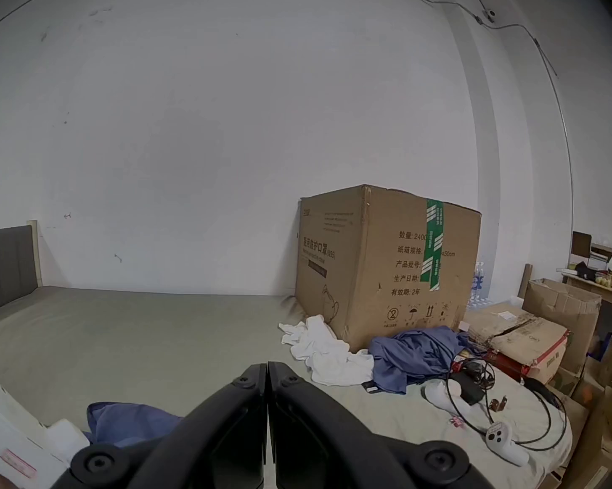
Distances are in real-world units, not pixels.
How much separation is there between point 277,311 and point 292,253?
0.335 metres

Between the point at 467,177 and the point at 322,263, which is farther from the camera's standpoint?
the point at 467,177

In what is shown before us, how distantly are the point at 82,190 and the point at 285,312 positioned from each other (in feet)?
3.965

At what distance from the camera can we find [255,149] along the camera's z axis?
1.089 m

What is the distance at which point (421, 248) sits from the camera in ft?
2.196

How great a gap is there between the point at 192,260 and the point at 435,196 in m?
1.498

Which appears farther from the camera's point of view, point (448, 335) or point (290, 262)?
point (290, 262)

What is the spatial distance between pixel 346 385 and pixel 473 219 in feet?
2.301

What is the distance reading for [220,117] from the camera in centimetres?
101.7

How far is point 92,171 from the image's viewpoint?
2.776 feet

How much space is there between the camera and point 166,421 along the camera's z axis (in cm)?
30.9

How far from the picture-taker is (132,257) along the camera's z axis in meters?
0.966

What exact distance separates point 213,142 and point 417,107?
1282mm

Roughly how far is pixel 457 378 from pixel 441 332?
16.3cm

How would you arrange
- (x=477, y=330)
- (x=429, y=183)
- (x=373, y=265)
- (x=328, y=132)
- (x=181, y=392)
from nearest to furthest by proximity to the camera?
(x=181, y=392) < (x=373, y=265) < (x=477, y=330) < (x=328, y=132) < (x=429, y=183)

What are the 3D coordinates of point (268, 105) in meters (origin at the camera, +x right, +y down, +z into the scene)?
(-0.167, -0.709, 1.075)

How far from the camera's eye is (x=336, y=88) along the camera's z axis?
116.0cm

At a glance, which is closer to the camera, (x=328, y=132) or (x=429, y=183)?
(x=328, y=132)

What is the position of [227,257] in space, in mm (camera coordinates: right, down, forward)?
(-378, 62, 1113)

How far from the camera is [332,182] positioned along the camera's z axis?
121.8 cm

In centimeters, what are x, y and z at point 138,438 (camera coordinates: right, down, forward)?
(-27.4, 33.2, 24.1)

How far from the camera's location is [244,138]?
1.066 metres

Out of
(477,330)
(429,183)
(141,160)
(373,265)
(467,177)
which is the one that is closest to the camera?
(373,265)
